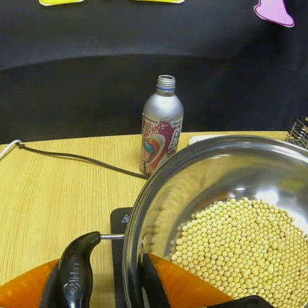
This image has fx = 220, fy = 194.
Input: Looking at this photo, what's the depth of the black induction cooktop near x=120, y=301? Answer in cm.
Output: The camera is 18cm from the black induction cooktop near x=120, y=301.
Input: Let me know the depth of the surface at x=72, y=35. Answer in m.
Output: I'd estimate 0.39m.
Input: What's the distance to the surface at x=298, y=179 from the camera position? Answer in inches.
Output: I'd estimate 8in.
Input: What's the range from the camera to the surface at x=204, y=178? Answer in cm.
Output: Depth: 21cm.
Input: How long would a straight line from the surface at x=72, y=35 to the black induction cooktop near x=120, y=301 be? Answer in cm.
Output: Approximately 55cm.
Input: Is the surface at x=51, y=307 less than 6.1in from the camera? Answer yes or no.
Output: Yes.
